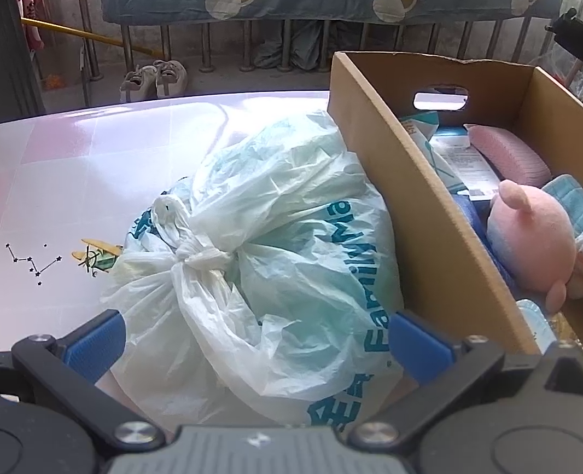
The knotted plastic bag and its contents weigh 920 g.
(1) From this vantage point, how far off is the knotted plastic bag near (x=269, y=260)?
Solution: Around 243 millimeters.
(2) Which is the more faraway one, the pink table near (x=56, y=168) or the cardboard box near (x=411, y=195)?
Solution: The more distant is the pink table.
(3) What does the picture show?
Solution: A knotted, translucent plastic bag sits on a pale table beside an open cardboard box, with gripper parts in the foreground.
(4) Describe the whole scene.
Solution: A tied, whitish plastic bag with teal lettering rests on a pale pinkish-white table, next to an open cardboard box holding a pink plush toy and other items. Black gripper parts with blue pads are at the bottom of the view. Behind the table are metal bars, a pair of shoes and some hanging fabric.
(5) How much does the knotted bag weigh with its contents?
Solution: It weighs 920 g with its contents.
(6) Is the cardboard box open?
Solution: Yes, the cardboard box is open.
